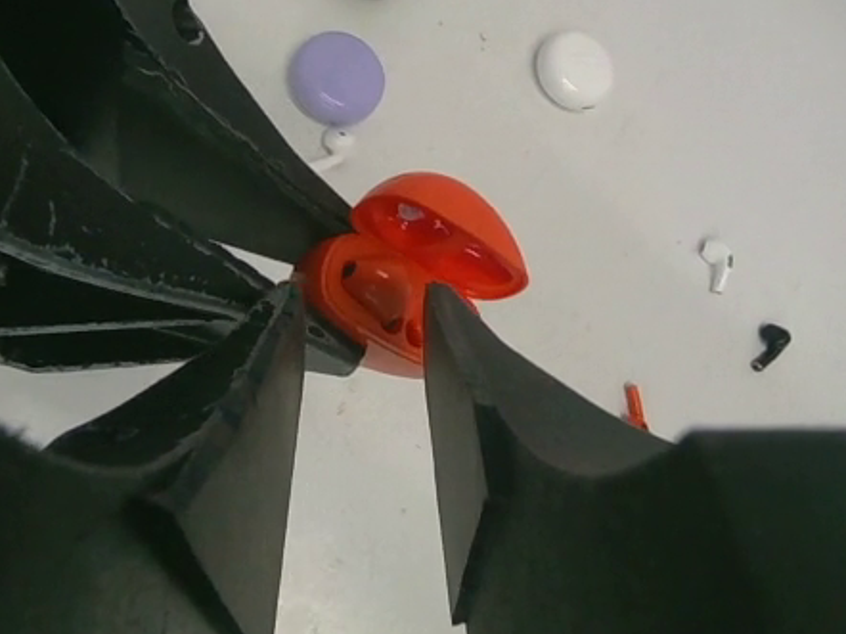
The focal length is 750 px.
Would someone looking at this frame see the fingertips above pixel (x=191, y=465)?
Yes.
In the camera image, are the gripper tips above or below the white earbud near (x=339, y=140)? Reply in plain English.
The gripper tips appear below the white earbud near (x=339, y=140) in the camera image.
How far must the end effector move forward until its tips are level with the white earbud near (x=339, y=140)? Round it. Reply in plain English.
The forward distance from the fingertips along the approach axis to the white earbud near (x=339, y=140) is 19 cm.
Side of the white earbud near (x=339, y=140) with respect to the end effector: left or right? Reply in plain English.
To reach the white earbud near (x=339, y=140), the hand has to go left.
